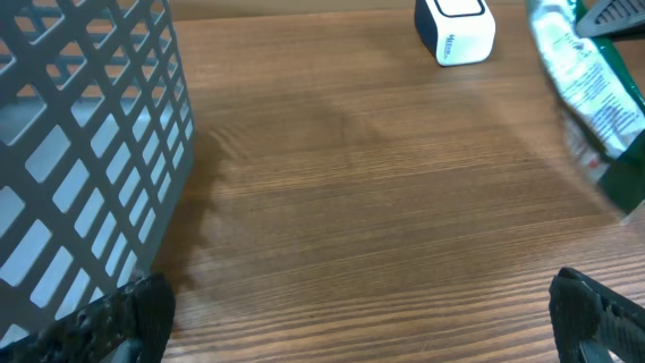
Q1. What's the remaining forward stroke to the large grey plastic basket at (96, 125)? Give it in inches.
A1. 4 in

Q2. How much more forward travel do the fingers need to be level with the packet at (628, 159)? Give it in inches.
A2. 8 in

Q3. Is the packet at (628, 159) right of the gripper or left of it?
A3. right

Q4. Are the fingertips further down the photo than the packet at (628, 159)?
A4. yes

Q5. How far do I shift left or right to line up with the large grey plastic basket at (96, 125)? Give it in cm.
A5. 14 cm left

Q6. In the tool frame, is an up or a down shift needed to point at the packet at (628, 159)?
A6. down

